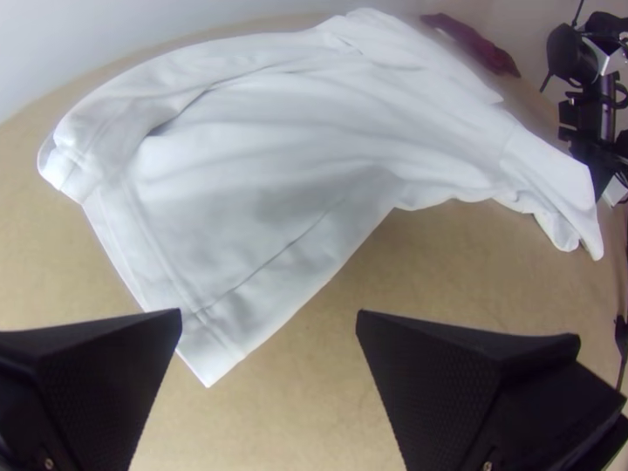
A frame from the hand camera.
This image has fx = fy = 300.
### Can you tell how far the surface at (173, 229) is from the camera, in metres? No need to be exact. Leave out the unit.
0.18

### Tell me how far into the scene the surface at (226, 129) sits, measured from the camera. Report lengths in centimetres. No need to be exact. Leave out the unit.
22

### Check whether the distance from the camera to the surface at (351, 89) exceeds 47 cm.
Nope

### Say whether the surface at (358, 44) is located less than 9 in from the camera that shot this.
Nope

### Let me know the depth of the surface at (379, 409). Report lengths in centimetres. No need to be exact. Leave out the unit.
15

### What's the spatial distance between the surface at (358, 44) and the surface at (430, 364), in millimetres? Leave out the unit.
396

